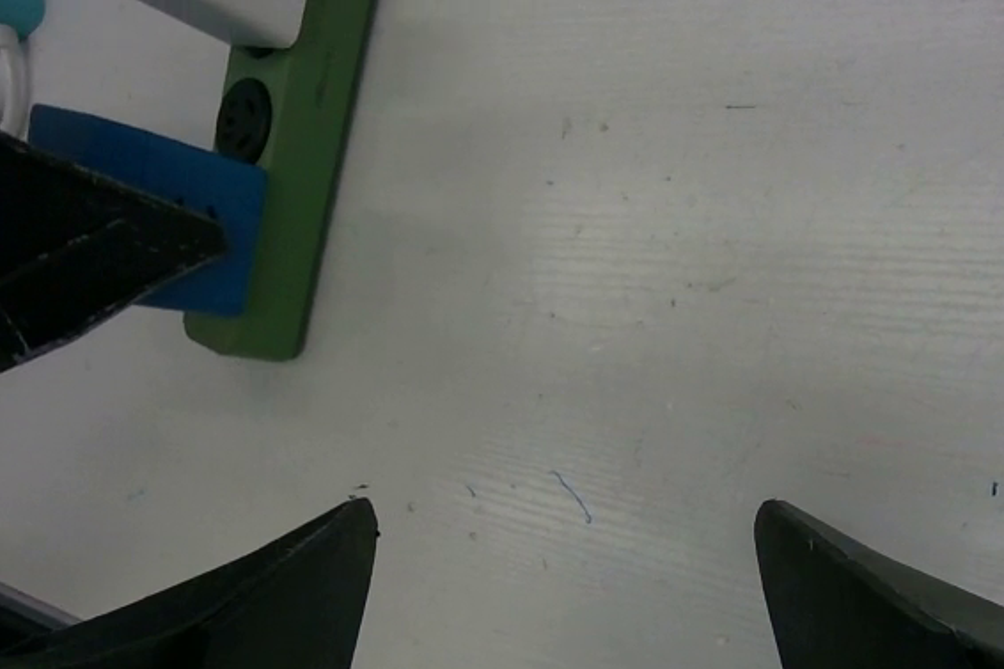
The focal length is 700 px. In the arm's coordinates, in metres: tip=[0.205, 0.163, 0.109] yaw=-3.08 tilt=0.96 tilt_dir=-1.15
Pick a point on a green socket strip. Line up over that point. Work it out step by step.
Green socket strip: pixel (311, 77)
Where the gripper would land: (697, 485)
Gap right in the picture ≈ -0.144 m
Gap up in the picture ≈ 0.155 m
Picture right, in the arm's axes = (cos(yaw), sin(yaw)) = (cos(-3.08), sin(-3.08)) = (-0.998, -0.062)
Picture up, in the arm's axes = (-sin(yaw), cos(yaw)) = (0.062, -0.998)
Move = gap right × picture right + gap up × picture up = -0.144 × (-0.998, -0.062) + 0.155 × (0.062, -0.998) = (0.153, -0.146) m
New position = tip + move = (0.205, 0.163) + (0.153, -0.146) = (0.358, 0.017) m
Length of the move = √(0.153² + (-0.146)²) = 0.211 m
Lined up before the move (within 0.02 m)? 0.211 ≥ 0.02, so no
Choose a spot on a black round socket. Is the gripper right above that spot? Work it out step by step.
Black round socket: pixel (247, 107)
Where the gripper would land: (697, 485)
Gap right in the picture ≈ -0.168 m
Gap up in the picture ≈ 0.145 m
Picture right, in the arm's axes = (cos(yaw), sin(yaw)) = (cos(-3.08), sin(-3.08)) = (-0.998, -0.062)
Picture up, in the arm's axes = (-sin(yaw), cos(yaw)) = (0.062, -0.998)
Move = gap right × picture right + gap up × picture up = -0.168 × (-0.998, -0.062) + 0.145 × (0.062, -0.998) = (0.177, -0.134) m
New position = tip + move = (0.205, 0.163) + (0.177, -0.134) = (0.382, 0.029) m
Length of the move = √(0.177² + (-0.134)²) = 0.222 m
Lined up (within 0.02 m)? 0.222 ≥ 0.02, so no
